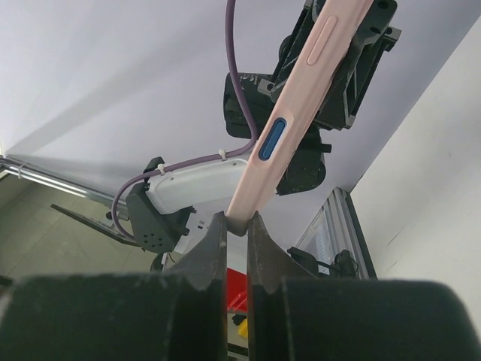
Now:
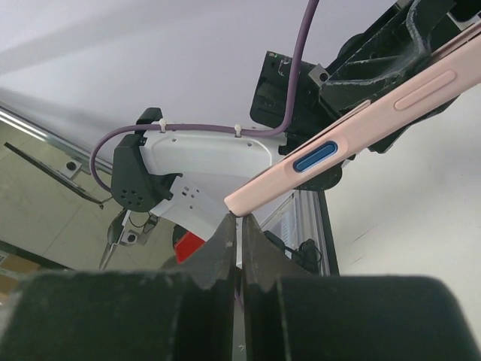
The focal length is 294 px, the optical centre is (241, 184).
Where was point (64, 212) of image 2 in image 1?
[116, 259]
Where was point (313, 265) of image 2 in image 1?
[351, 276]
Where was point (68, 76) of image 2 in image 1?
[96, 136]
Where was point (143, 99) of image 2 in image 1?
[163, 143]
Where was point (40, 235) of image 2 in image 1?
hidden
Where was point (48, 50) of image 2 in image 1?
[77, 118]
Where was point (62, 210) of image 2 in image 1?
[114, 258]
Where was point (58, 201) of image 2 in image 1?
[110, 250]
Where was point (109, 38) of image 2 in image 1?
[124, 96]
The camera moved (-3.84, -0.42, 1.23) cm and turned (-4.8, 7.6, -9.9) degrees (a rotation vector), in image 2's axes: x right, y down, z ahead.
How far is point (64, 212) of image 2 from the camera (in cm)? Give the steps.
Same point in image 1: (116, 259)
Lens distortion: small
Corrected for the turn = (116, 259) rotated by (4.8, -7.6, 9.9) degrees = (60, 211)
Disparity in x = 60 - 64 = -4 px, too small to triangulate
Depth by eye ~ 275.6 cm
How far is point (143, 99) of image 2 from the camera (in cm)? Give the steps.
Same point in image 1: (163, 143)
Lens distortion: small
Corrected for the turn = (163, 143) rotated by (4.8, -7.6, 9.9) degrees = (129, 98)
Disparity in x = 129 - 143 = -14 px
Pixels from centre = 129 - 241 = -112 px
Depth = (focal length * move right - pixels from centre * move ahead) / disparity = (294 * (-3.84) - (-112) * 1.23) / (-14) = (-1128.96 - (-137.76)) / (-14) = -991.2 / (-14) = 70.8 cm
